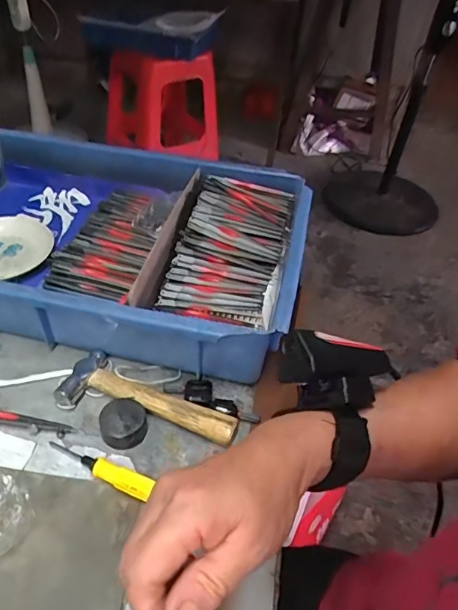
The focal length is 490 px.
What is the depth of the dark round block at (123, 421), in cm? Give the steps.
Opposite edges: (123, 398), (123, 450)
Physical size ≈ 4.3 cm
Size in pixels = 450 - 398 = 52 px
Depth = focal length · physical size / size in pixels = 490 · 4.3 / 52 = 40.5 cm
